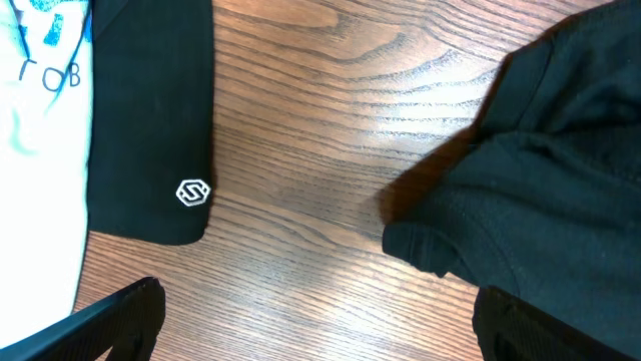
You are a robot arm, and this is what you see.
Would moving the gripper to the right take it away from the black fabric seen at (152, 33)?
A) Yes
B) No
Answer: A)
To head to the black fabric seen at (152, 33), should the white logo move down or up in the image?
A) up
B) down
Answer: A)
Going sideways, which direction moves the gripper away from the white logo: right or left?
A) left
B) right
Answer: B)
